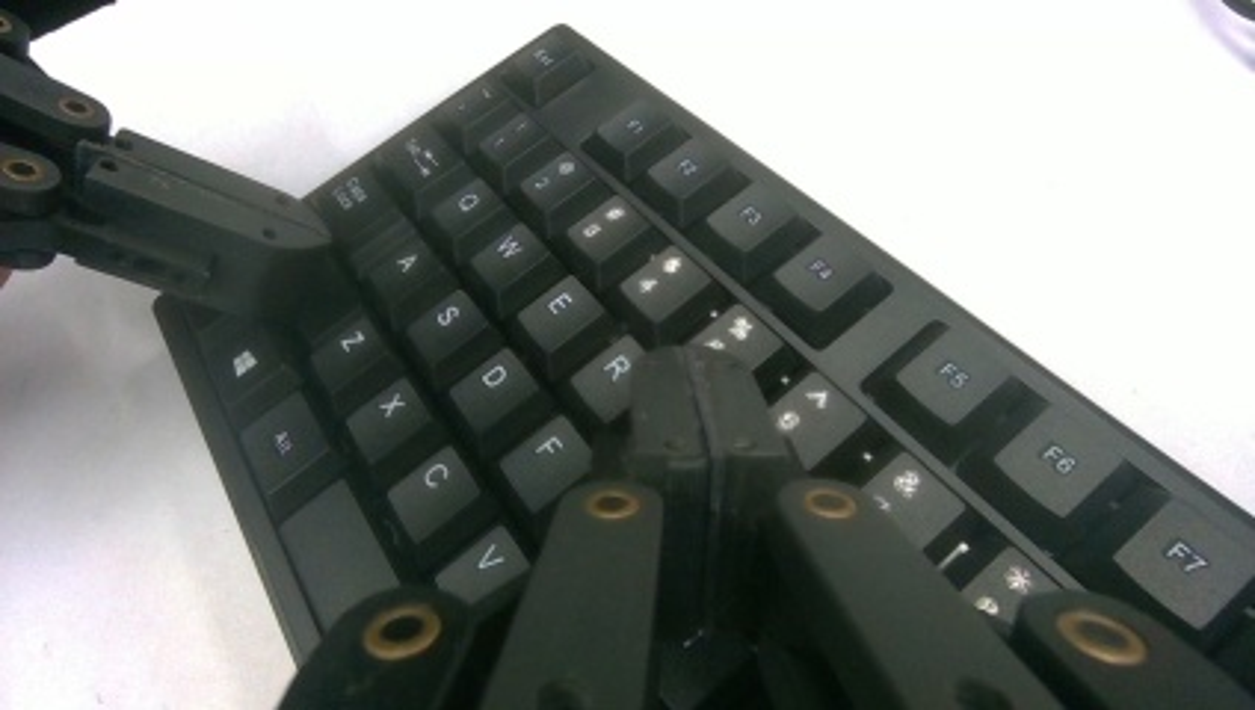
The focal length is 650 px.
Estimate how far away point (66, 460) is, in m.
0.154
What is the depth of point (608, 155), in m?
0.145
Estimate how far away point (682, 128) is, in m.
0.144
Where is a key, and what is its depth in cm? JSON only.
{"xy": [338, 557], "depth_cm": 11.2}
